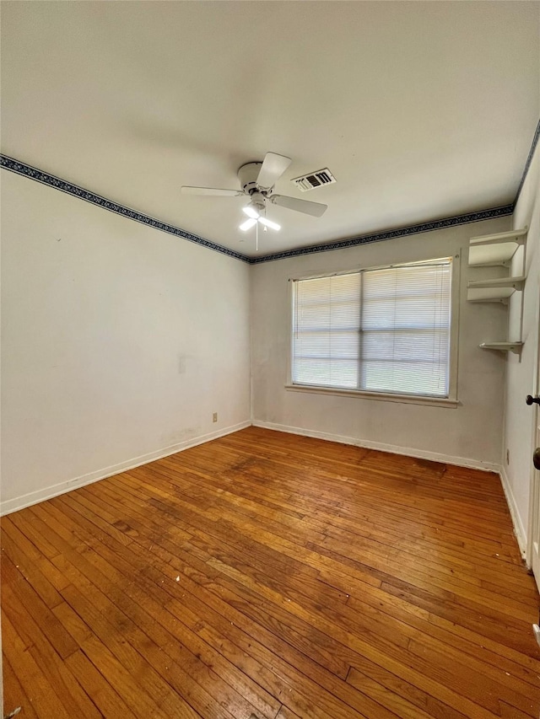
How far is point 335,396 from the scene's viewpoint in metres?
3.85

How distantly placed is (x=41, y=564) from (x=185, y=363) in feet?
7.30

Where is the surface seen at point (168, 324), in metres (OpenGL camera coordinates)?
(-1.21, 0.42, -3.35)

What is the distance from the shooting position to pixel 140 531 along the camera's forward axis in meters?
2.00

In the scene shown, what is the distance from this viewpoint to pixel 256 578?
1.60 metres

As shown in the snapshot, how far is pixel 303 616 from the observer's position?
1.38 m

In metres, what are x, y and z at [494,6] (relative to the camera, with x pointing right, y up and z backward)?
(0.91, 1.44, -1.15)

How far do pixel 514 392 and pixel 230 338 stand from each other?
328 centimetres

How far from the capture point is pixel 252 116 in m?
1.70

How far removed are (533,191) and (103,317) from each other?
11.7 ft

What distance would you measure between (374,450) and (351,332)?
4.98ft

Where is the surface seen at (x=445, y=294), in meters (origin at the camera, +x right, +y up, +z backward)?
(1.94, 0.72, -3.12)

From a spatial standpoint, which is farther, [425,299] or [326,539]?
[425,299]

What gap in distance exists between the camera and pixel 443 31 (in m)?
1.24

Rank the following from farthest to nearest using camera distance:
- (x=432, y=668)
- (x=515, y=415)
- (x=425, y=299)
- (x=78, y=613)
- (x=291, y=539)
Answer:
(x=425, y=299)
(x=515, y=415)
(x=291, y=539)
(x=78, y=613)
(x=432, y=668)

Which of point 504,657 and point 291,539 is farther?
point 291,539

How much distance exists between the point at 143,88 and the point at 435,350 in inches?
131

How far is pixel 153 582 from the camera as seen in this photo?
1574mm

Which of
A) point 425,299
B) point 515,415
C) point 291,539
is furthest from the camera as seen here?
point 425,299

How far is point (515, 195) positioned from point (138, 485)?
440cm

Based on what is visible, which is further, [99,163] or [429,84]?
[99,163]

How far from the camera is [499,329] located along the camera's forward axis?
2850 millimetres

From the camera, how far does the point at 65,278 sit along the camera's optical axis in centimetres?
247
